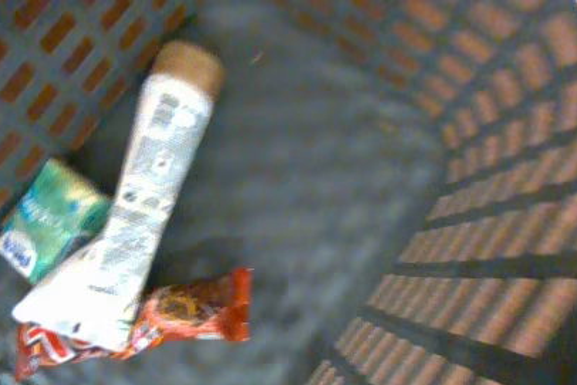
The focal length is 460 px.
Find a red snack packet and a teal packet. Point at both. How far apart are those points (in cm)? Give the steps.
Red snack packet: pixel (189, 311), depth ≈ 30.5 cm
Teal packet: pixel (58, 215), depth ≈ 29.6 cm
Gap in the image plane ≈ 10.4 cm
Depth gap = 30.5 - 29.6 = 0.9 cm
Straight-line distance = sqrt(gap in the image plane^2 + depth gap^2) = sqrt(10.4^2 + 0.9^2) = 10.4 cm
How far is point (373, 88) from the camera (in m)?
0.34
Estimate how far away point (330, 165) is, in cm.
34.2
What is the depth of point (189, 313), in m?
0.30
